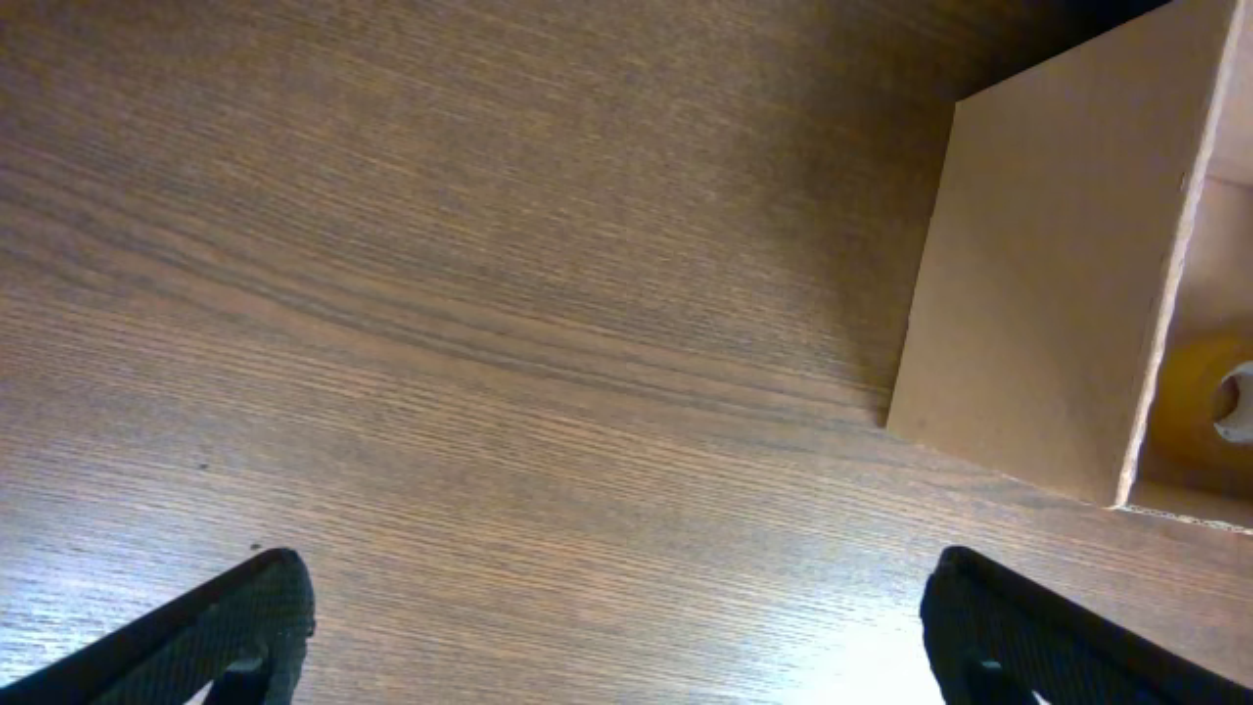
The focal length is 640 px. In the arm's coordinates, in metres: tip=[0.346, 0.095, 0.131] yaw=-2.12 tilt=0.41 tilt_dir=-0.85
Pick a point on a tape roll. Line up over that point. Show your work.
Tape roll: pixel (1203, 404)
Where the gripper would land: (577, 421)
Error right in the image: about 0.263 m
Error up in the image: about 0.004 m
Image right, in the arm's axes = (cos(yaw), sin(yaw)) = (cos(-2.12), sin(-2.12)) = (-0.522, -0.853)
Image up, in the arm's axes = (-sin(yaw), cos(yaw)) = (0.853, -0.522)
Move = error right * image right + error up * image up = 0.263 * (-0.522, -0.853) + 0.004 * (0.853, -0.522) = (-0.134, -0.226) m
New position = tip + move = (0.346, 0.095) + (-0.134, -0.226) = (0.212, -0.131) m
Distance to move = sqrt((-0.134)^2 + (-0.226)^2) = 0.263 m
Lined up already (within 0.02 m)? 0.263 >= 0.02, so no
